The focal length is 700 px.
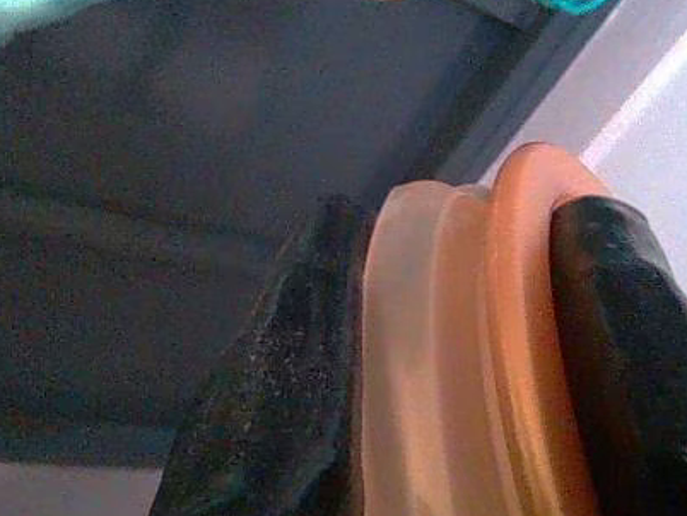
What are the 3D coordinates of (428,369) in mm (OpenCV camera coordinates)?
(9, 12, 75)

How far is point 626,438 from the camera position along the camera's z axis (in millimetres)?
59

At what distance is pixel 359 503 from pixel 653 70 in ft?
1.792

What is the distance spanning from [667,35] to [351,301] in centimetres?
54.1

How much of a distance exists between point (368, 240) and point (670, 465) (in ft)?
0.157

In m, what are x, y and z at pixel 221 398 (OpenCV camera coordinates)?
(-0.011, 0.013, 0.065)

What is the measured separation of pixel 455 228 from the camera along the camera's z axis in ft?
0.294

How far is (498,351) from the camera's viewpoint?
7.3 cm

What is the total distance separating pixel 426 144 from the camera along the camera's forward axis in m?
0.737

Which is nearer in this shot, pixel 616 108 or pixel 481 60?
pixel 616 108

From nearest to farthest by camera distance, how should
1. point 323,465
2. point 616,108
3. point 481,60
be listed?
point 323,465
point 616,108
point 481,60

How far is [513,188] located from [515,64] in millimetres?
570

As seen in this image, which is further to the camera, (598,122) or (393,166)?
(393,166)

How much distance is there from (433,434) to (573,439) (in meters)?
0.014

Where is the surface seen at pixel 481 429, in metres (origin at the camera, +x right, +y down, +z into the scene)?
(0.014, 0.018, 0.072)

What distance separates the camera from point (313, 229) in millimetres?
91

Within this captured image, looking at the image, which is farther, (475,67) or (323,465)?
(475,67)

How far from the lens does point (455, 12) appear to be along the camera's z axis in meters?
0.625

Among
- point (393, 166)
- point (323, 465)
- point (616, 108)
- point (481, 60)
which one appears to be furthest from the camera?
point (393, 166)

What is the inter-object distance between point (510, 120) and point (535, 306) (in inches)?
23.60

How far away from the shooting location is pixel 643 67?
21.01 inches

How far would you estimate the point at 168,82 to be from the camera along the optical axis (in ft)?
1.994

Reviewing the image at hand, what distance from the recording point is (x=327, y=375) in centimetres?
6.6
